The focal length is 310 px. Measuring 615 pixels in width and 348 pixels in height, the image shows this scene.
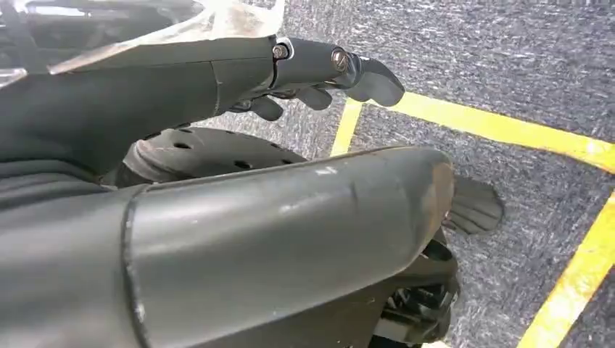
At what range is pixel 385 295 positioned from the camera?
0.197 m

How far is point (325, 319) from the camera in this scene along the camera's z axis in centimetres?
18.2

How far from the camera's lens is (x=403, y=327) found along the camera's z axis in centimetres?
21.5

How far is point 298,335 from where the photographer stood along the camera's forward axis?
177 millimetres

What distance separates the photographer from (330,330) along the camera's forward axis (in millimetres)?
187

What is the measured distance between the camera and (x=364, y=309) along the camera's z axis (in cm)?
19.3

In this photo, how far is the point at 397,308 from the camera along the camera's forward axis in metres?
0.224

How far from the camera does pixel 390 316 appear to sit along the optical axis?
0.215 m

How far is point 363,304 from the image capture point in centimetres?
19.2
